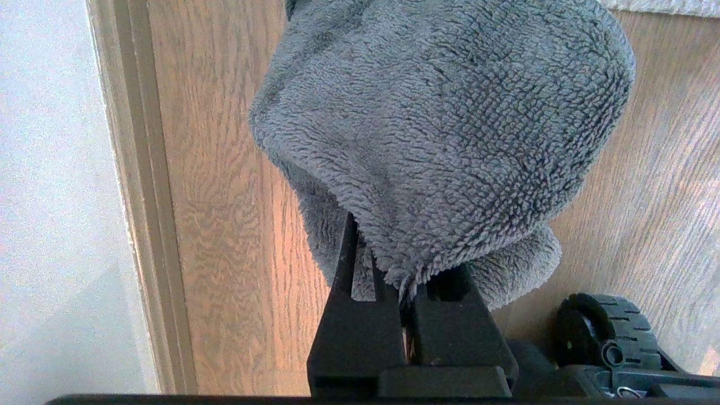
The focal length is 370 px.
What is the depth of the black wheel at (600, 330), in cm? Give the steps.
Physical span: about 12.6 cm
Opposite edges: (553, 329), (652, 332)
Span in the image = sqrt((652 - 553)^2 + (332 - 329)^2) = 99 px
Depth = focal length * physical span / span in the image = 370 * 12.6 / 99 = 47.1 cm
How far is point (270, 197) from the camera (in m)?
0.502
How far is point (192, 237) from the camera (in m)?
0.531
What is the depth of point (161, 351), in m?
0.557
